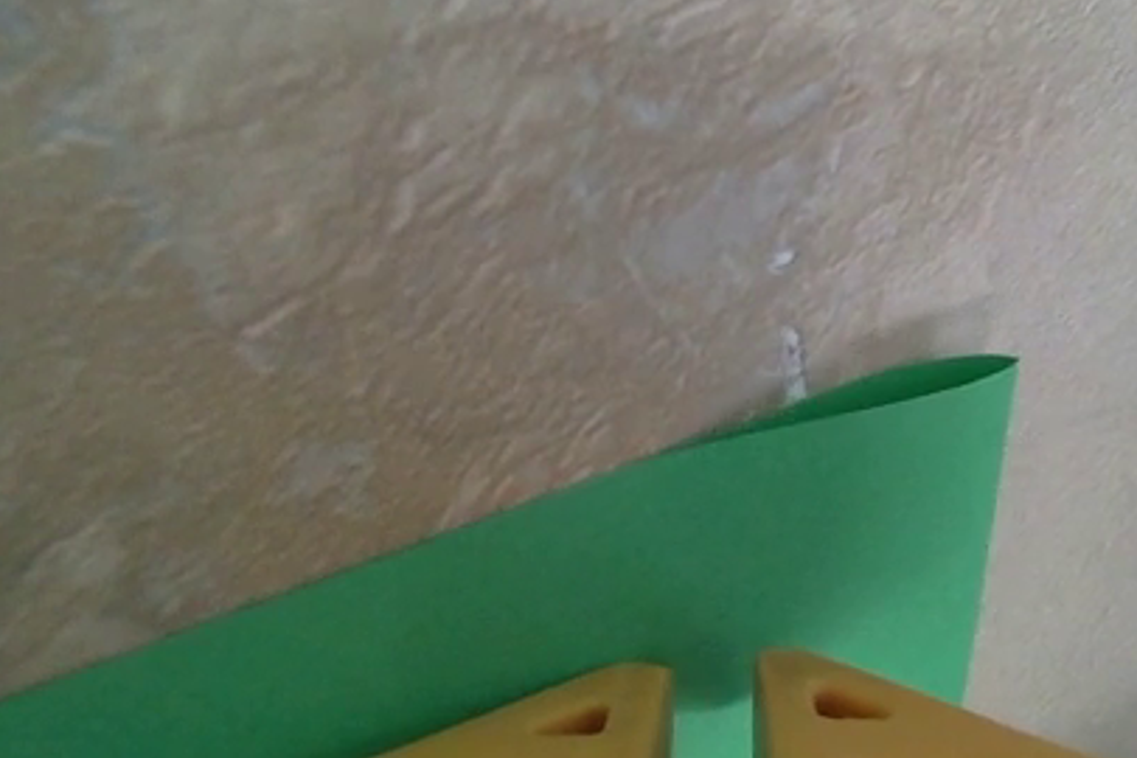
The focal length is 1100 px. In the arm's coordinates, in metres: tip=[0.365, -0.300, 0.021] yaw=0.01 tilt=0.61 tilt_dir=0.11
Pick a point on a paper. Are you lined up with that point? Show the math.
Paper: at (649, 562)
Spot straight below the gripper: (700, 698)
Error right in the image ~ -0.005 m
Error up in the image ~ 0.016 m
Image right, in the arm's axes = (cos(yaw), sin(yaw)) = (cos(0.01), sin(0.01)) = (1.000, 0.010)
Image up, in the arm's axes = (-sin(yaw), cos(yaw)) = (-0.010, 1.000)
Move = error right * image right + error up * image up = -0.005 * (1.000, 0.010) + 0.016 * (-0.010, 1.000) = (-0.005, 0.016) m
New position = tip + move = (0.365, -0.300) + (-0.005, 0.016) = (0.360, -0.284) m
Distance to move = sqrt((-0.005)**2 + 0.016**2) = 0.017 m
Lined up (within 0.02 m)? 0.017 < 0.02, so yes
